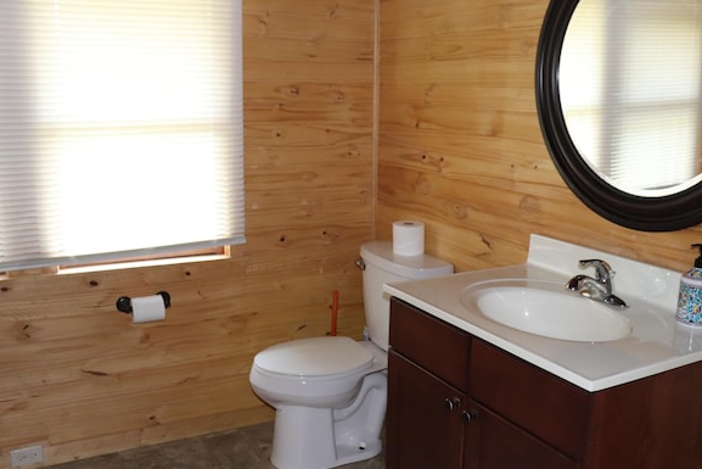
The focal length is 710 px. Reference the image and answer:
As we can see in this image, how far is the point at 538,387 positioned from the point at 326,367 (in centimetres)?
114

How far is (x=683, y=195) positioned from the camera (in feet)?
5.83

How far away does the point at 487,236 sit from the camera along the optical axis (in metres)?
2.54

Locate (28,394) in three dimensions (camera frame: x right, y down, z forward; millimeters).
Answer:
(-1215, 601, 2707)

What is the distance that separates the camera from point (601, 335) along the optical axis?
1903 mm

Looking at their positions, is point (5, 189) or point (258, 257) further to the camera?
point (258, 257)

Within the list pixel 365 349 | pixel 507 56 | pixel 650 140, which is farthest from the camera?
pixel 365 349

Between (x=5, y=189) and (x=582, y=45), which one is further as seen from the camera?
(x=5, y=189)

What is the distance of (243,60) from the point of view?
2850 mm

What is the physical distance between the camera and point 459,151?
2639mm

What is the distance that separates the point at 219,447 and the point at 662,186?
2.02 m

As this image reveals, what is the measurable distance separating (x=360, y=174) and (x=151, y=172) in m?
0.92

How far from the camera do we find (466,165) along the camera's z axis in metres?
2.60

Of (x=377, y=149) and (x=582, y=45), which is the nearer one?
(x=582, y=45)

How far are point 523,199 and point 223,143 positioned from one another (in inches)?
48.0

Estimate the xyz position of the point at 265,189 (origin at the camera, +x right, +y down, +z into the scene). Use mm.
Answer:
(-356, -188, 2989)

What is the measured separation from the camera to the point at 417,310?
6.63ft

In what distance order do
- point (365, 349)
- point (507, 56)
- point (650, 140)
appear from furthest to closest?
point (365, 349), point (507, 56), point (650, 140)

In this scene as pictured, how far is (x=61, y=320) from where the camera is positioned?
8.91ft

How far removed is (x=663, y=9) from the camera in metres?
1.84

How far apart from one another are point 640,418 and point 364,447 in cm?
151

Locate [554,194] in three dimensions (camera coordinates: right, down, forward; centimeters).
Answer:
(63, -13, 221)

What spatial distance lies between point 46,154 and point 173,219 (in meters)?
0.51
